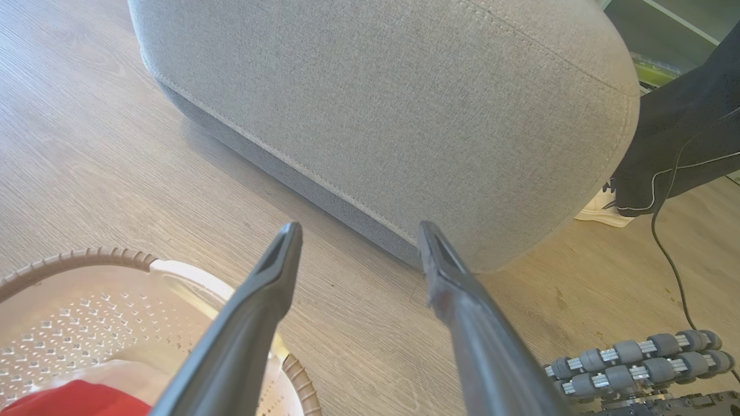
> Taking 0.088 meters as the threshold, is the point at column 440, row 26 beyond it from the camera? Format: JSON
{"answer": true}
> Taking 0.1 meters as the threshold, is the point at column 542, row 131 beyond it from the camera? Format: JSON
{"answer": true}
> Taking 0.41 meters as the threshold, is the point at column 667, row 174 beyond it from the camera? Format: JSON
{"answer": true}
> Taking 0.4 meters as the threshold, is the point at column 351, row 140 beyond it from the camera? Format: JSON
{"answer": false}
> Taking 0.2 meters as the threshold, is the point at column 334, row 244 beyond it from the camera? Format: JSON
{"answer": true}
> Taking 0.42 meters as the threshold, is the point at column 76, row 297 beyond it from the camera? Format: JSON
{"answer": false}
